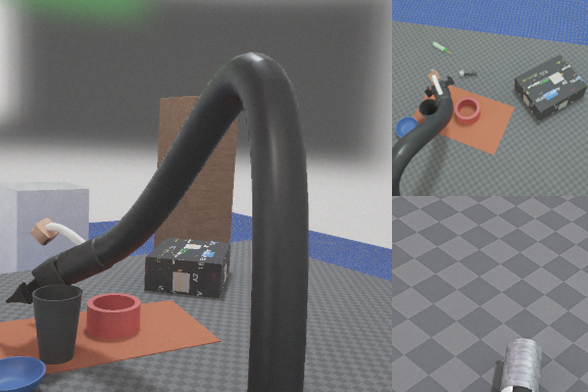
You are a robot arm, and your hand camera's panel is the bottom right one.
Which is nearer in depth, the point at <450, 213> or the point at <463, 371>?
The point at <463, 371>
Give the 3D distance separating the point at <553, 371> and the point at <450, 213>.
~4.4 inches
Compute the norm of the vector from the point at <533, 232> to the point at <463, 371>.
~4.0 inches
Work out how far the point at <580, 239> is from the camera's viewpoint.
~11.7 inches
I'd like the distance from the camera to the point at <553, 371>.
~9.0 inches
